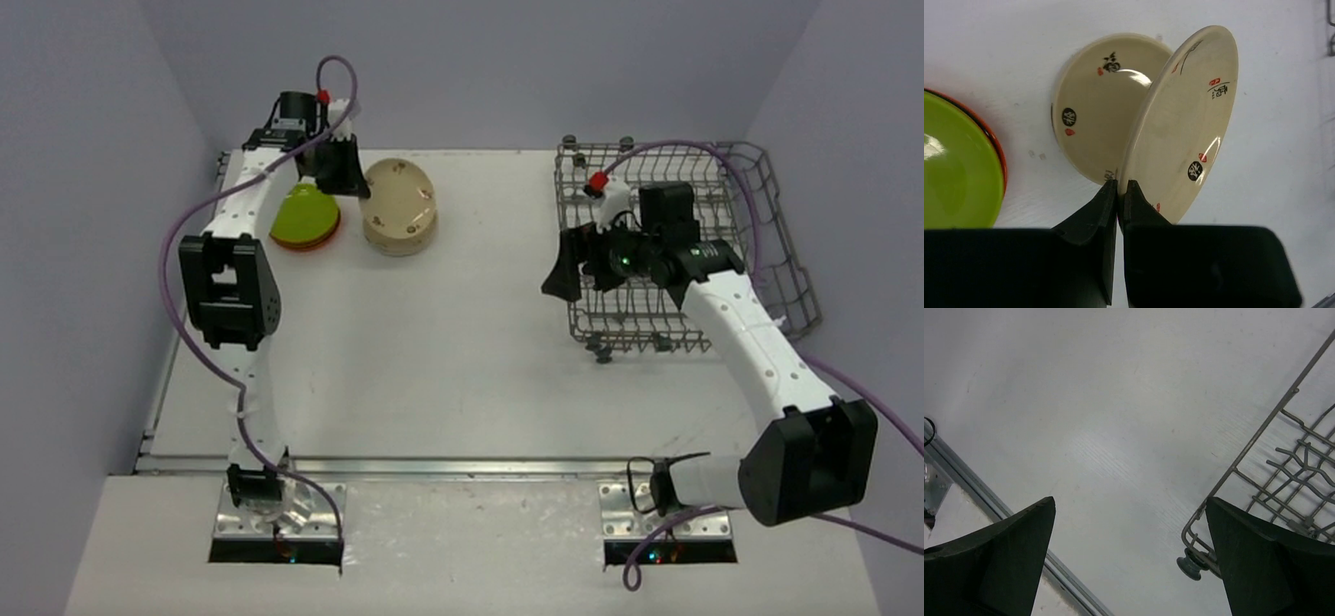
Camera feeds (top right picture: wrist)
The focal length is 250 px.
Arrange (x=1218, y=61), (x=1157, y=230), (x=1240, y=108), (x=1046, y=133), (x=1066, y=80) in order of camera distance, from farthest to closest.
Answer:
1. (x=1240, y=108)
2. (x=1046, y=133)
3. (x=1066, y=80)
4. (x=1218, y=61)
5. (x=1157, y=230)

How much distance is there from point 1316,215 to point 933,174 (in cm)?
54.5

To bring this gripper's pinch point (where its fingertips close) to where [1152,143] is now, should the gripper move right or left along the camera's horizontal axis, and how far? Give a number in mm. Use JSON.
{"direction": "right", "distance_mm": 20}

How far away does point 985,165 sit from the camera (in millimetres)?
207

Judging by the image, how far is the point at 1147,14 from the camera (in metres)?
0.265

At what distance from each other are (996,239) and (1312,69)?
0.454 metres

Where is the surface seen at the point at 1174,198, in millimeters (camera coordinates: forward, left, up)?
(215, -37, -35)

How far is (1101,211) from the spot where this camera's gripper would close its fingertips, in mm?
54

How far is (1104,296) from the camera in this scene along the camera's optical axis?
9.3cm

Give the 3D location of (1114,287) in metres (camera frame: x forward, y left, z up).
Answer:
(0.319, 0.022, -0.166)

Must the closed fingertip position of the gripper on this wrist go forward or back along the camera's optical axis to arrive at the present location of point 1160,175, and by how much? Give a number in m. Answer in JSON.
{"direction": "forward", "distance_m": 0.046}

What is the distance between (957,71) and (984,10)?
0.058m

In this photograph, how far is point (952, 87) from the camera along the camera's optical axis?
21.9 cm

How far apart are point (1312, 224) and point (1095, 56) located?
1.502 feet

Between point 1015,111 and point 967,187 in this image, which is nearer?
point 967,187

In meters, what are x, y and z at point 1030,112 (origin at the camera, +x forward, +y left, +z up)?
(0.245, 0.099, 0.044)

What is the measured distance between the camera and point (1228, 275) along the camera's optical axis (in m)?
0.030

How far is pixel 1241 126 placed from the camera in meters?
0.337

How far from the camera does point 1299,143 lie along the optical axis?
0.383 metres

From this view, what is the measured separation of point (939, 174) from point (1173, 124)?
19.7 cm

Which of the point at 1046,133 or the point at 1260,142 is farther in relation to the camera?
the point at 1260,142

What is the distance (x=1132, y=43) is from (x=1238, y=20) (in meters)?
0.152

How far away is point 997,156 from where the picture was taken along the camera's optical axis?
8.18 inches

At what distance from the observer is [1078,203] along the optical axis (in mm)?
281

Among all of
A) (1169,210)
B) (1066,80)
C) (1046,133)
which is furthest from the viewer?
(1046,133)

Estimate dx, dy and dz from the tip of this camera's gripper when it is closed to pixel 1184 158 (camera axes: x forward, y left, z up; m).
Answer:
(0.063, -0.051, 0.016)

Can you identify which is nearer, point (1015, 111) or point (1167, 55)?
point (1015, 111)
